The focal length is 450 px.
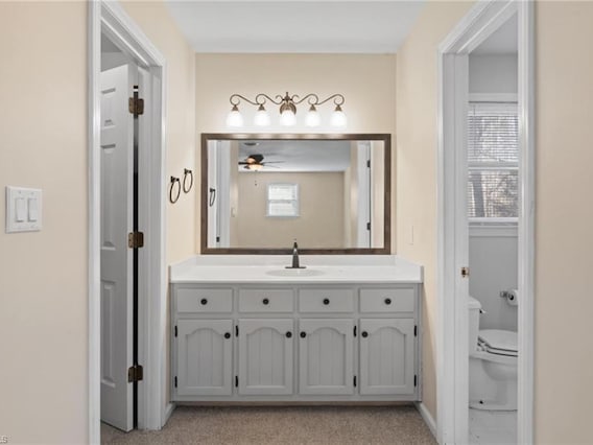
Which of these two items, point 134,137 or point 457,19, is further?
point 134,137

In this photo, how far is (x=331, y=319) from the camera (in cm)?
263

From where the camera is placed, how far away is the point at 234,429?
8.07ft

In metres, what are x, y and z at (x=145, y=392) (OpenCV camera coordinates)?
(-0.82, 0.92, 2.42)

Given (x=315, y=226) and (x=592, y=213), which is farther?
(x=315, y=226)

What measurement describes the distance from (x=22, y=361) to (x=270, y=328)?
1581 millimetres

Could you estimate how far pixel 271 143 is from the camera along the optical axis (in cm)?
322

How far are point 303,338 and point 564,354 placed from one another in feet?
5.18

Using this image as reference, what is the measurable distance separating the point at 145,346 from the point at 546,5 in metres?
2.31

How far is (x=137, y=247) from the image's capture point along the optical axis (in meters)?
2.41

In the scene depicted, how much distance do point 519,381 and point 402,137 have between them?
1.91 metres

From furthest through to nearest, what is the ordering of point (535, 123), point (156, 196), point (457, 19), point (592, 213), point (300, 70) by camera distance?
point (300, 70) > point (156, 196) > point (457, 19) > point (535, 123) > point (592, 213)

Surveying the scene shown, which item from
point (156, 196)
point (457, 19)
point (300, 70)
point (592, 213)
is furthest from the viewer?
point (300, 70)

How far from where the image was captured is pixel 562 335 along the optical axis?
125cm

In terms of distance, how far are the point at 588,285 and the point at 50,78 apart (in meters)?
1.58

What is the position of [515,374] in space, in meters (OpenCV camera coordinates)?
(1.31, 0.91, 2.67)

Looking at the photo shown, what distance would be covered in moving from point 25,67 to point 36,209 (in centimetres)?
37

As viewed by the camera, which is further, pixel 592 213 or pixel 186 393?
pixel 186 393

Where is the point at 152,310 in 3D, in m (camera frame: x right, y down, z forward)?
(-0.77, 0.48, 2.41)

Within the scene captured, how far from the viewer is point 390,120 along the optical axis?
10.4 ft

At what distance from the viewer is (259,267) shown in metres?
3.11

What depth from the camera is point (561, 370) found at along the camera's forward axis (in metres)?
1.26

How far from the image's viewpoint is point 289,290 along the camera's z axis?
263cm
